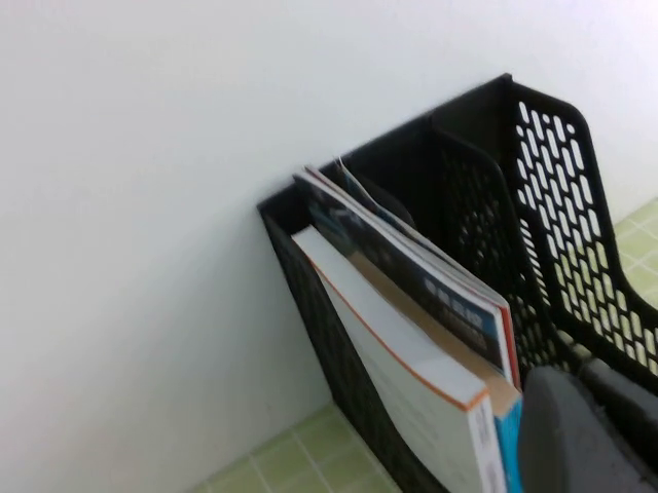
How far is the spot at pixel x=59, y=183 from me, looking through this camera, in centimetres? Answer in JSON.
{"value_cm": 39.8}
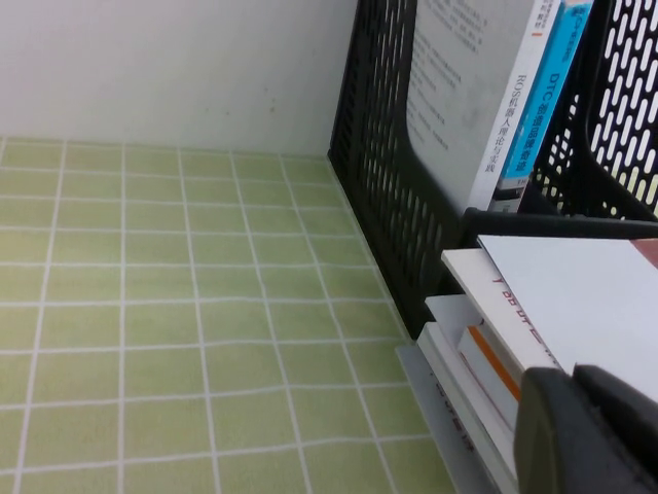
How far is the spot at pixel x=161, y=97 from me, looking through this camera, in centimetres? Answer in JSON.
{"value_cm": 57.0}
